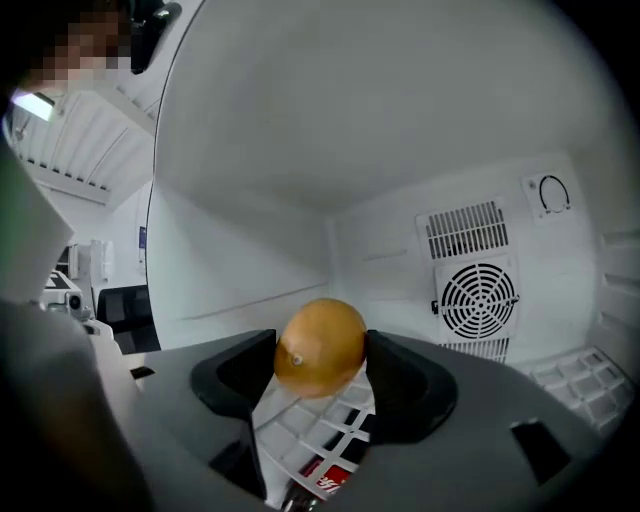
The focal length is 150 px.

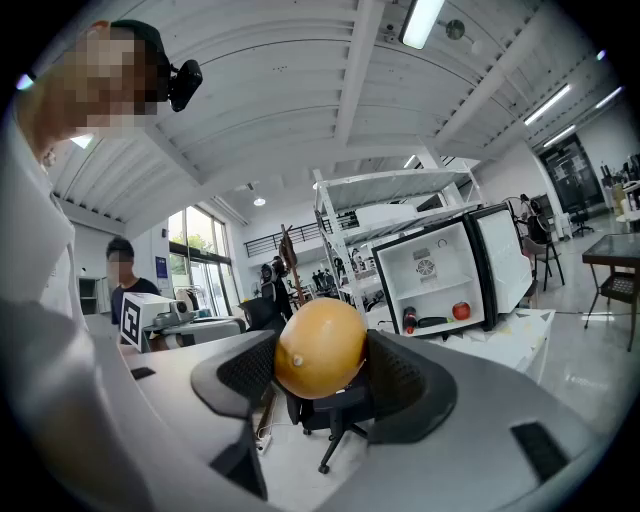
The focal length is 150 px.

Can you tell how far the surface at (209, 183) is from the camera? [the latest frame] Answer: 154.7 centimeters
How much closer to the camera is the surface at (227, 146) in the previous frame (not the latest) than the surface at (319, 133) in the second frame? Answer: 153.0 centimeters
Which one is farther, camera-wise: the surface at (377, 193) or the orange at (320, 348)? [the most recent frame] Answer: the surface at (377, 193)
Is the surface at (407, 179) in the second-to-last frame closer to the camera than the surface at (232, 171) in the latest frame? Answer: yep
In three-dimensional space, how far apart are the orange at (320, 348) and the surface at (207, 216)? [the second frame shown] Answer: 638.1 centimeters
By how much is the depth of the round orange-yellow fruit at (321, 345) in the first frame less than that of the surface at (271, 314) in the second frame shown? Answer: 82.2 centimeters
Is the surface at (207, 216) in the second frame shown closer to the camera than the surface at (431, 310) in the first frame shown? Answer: nope
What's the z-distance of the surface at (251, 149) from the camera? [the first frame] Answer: 7.6 centimeters
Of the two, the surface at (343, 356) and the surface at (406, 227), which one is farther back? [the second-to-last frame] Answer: the surface at (406, 227)
